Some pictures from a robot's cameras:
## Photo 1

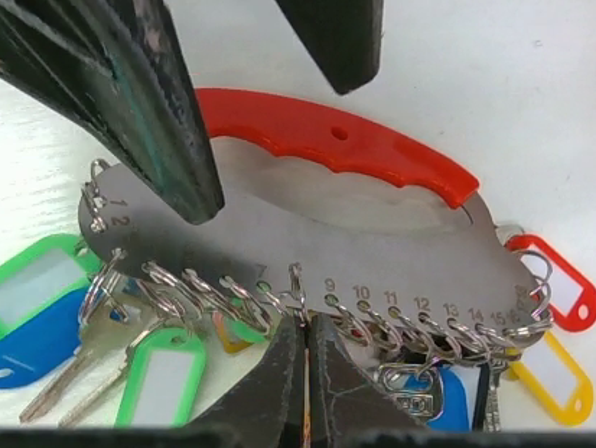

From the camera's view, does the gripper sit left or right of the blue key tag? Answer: right
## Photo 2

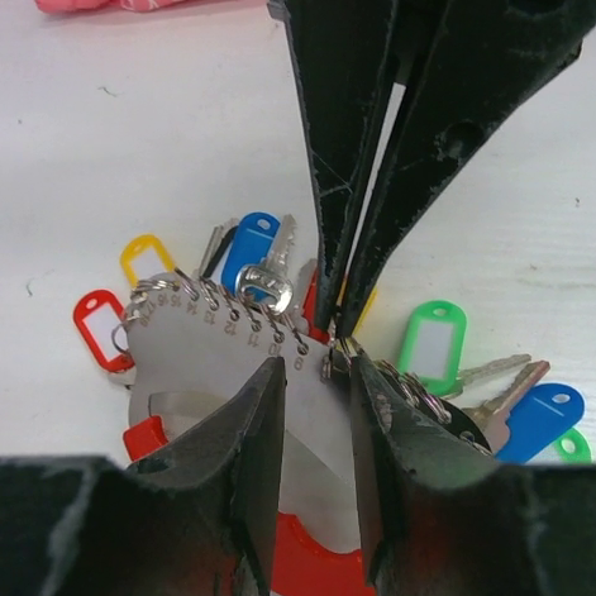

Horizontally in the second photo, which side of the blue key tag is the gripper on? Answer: left
